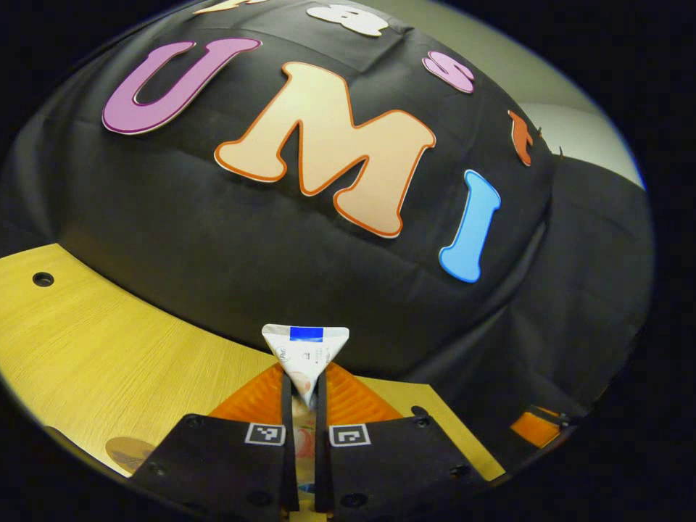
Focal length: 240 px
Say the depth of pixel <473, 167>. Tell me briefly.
Somewhere near 43.1 centimetres.
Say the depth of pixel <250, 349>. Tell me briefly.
Somewhere near 39.8 centimetres.
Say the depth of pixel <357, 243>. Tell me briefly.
Somewhere near 39.7 centimetres.
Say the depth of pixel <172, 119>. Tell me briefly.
Somewhere near 23.7 centimetres.
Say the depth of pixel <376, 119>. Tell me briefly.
Somewhere near 35.9 centimetres.
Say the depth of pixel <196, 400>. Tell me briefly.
Somewhere near 20.7 centimetres.
